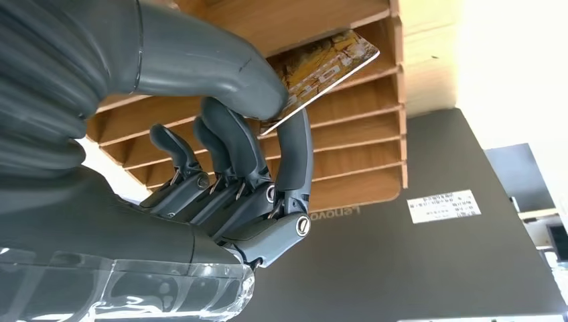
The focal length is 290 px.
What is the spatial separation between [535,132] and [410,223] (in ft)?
1.194

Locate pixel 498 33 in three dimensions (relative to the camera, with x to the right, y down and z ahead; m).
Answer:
(0.197, -0.120, 0.263)

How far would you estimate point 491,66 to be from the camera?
0.305 meters

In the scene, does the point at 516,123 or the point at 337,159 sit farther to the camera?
the point at 516,123

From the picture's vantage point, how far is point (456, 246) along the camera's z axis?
0.885 feet

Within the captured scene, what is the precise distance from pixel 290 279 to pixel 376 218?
116mm

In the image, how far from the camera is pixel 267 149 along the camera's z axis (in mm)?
203

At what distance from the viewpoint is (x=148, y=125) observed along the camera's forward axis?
0.615 feet

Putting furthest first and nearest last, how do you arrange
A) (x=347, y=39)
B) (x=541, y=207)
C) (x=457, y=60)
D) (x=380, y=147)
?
(x=541, y=207) → (x=457, y=60) → (x=380, y=147) → (x=347, y=39)

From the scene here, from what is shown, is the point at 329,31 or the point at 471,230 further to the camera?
the point at 471,230

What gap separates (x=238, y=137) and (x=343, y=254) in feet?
0.722

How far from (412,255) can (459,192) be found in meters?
0.085

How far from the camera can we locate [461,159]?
319 millimetres

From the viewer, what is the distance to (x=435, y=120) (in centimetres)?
36.5

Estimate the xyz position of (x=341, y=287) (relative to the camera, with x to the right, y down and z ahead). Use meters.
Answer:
(0.058, 0.123, 0.288)

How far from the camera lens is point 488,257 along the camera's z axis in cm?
25.5

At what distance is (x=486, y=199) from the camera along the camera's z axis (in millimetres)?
284

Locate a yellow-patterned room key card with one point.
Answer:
[325, 64]
